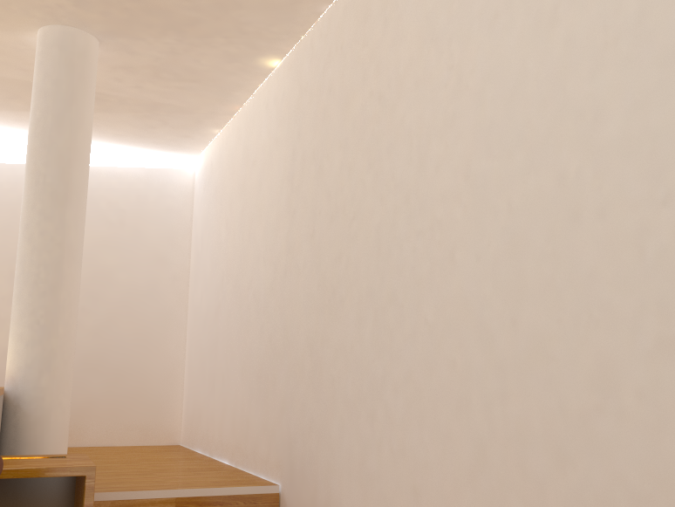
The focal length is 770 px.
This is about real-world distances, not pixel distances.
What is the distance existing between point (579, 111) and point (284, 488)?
11.4 ft

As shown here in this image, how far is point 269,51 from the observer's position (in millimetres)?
5788

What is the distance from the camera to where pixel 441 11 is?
11.6ft

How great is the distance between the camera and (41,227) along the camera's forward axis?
17.4ft

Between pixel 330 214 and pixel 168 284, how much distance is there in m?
4.52

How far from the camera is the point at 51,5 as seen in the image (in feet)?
17.4

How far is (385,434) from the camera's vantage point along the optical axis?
374 cm

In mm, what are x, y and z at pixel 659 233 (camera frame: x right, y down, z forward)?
(914, -57, 2164)

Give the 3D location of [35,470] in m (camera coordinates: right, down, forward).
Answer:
(-1.52, 1.10, 3.97)

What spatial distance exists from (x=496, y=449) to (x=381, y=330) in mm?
1144

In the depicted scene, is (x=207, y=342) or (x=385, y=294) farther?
(x=207, y=342)

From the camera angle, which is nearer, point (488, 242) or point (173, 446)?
point (488, 242)

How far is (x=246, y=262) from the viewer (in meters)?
6.51

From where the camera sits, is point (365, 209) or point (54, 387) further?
point (54, 387)

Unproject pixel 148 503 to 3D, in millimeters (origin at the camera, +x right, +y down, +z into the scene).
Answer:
(-1171, 1554, 4867)

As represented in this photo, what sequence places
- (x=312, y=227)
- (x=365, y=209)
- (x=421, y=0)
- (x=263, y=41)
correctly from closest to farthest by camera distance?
(x=421, y=0), (x=365, y=209), (x=312, y=227), (x=263, y=41)

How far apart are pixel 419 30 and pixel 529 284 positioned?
5.21ft

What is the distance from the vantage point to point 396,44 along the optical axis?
13.0 feet

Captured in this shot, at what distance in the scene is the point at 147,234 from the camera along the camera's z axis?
8773 millimetres

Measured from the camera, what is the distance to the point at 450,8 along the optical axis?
11.3 feet

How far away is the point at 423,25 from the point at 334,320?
5.72 ft

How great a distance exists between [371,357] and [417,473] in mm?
724

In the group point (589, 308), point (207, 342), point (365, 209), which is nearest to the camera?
point (589, 308)
